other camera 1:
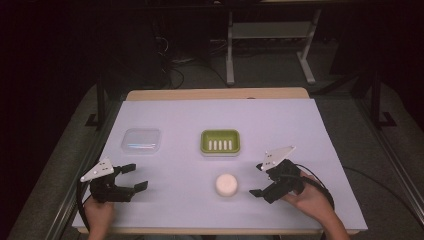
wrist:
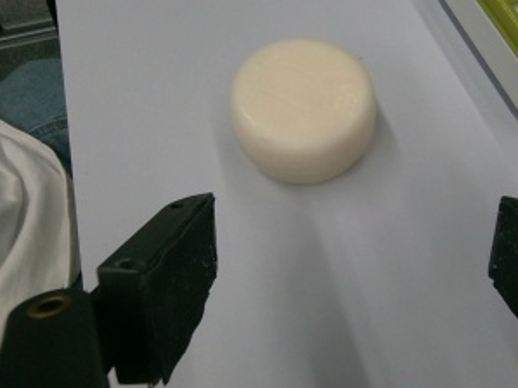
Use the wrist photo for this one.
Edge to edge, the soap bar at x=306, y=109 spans 62 mm.
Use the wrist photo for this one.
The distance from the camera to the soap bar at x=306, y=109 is 153 mm.
